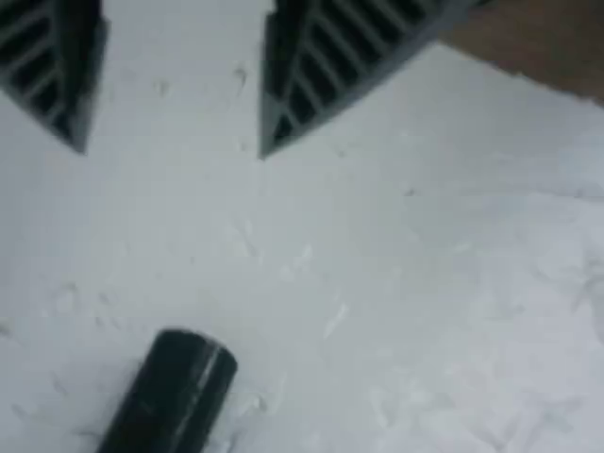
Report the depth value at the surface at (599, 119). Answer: 7.0 in or so.
